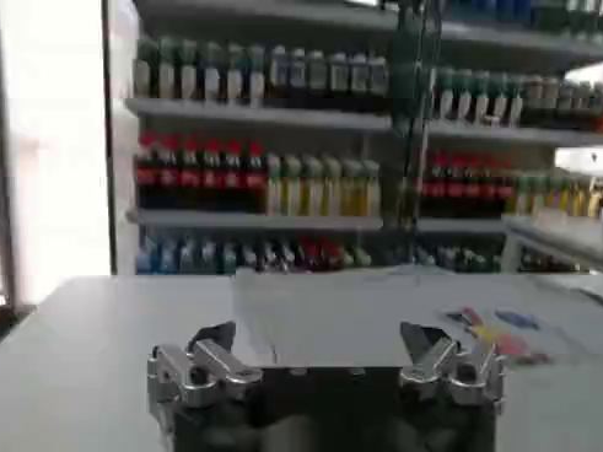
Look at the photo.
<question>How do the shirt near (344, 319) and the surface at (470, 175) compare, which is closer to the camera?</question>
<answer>shirt near (344, 319)</answer>
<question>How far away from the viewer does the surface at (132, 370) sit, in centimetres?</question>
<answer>38.8</answer>
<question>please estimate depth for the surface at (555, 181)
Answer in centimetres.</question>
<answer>162.3</answer>
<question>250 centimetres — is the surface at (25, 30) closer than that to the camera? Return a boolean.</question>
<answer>True</answer>
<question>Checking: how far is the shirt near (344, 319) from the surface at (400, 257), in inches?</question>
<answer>37.3</answer>
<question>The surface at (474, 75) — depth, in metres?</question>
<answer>1.495</answer>
